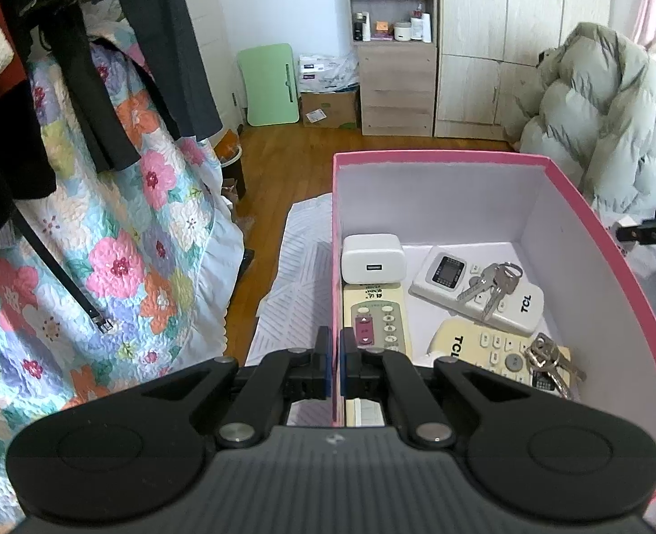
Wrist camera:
**what's the real distance point 293,175 to point 399,18**
1.19 m

**what's the real distance point 321,66 to point 141,192**
1.56 m

**what's the real distance point 154,245 to point 292,247**
0.65 m

